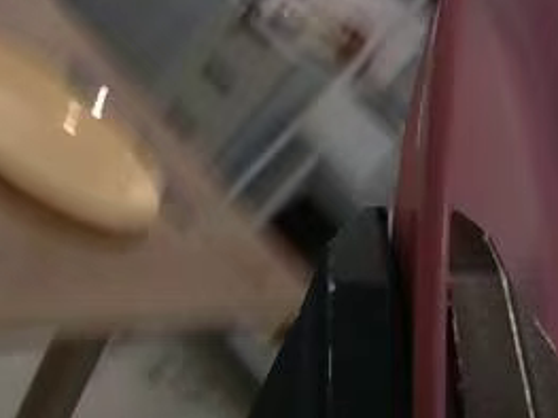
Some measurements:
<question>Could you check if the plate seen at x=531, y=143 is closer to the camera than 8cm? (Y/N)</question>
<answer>N</answer>
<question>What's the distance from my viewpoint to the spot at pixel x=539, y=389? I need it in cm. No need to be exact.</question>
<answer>7cm</answer>
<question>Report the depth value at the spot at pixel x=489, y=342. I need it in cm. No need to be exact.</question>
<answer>8cm</answer>
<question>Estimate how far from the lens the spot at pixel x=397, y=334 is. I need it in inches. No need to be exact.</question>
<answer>3in</answer>
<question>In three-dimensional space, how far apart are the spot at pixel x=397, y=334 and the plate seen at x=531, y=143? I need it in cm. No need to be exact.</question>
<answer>11cm</answer>
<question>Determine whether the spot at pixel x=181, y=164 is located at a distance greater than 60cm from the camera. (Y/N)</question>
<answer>Y</answer>
